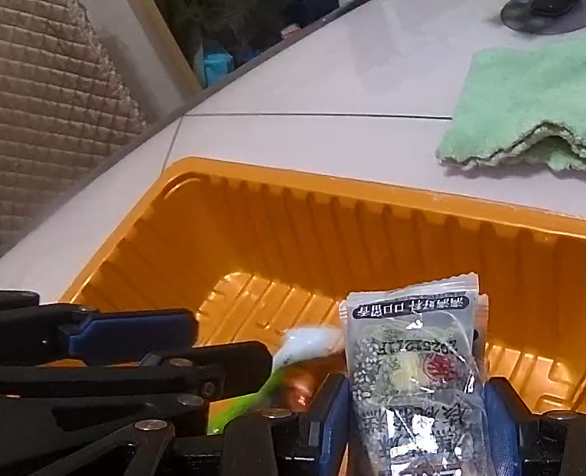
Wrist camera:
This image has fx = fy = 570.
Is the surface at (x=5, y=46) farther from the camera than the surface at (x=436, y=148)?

yes

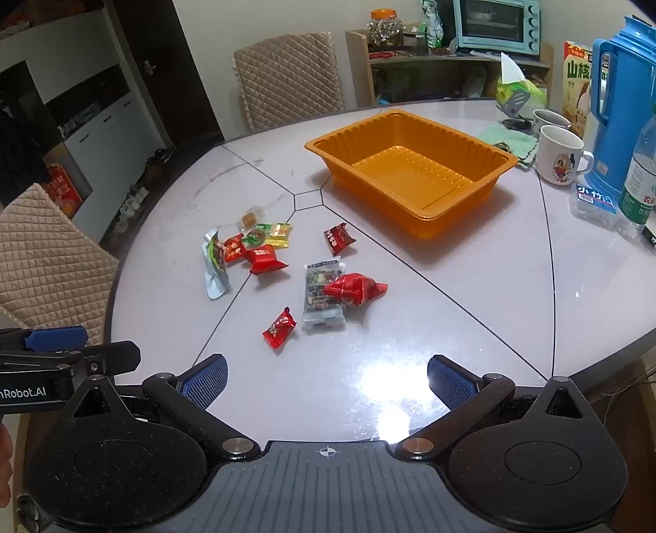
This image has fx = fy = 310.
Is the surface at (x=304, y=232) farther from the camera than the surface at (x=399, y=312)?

yes

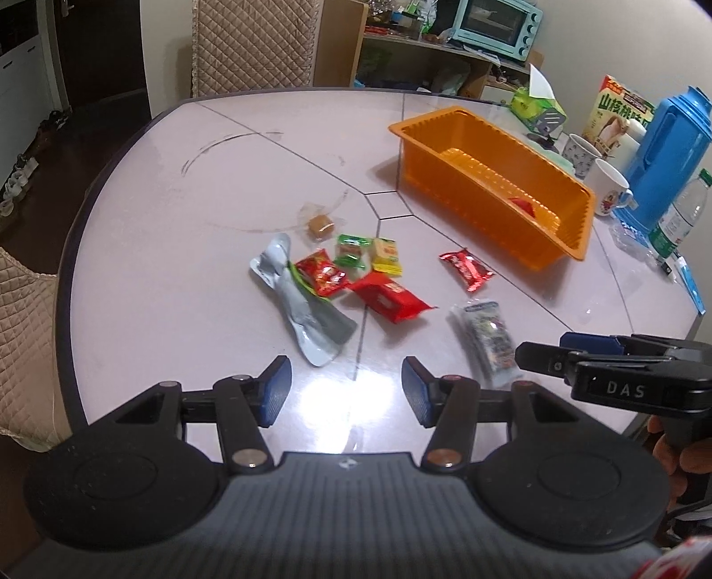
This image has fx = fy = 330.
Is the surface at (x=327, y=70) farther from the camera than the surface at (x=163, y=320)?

yes

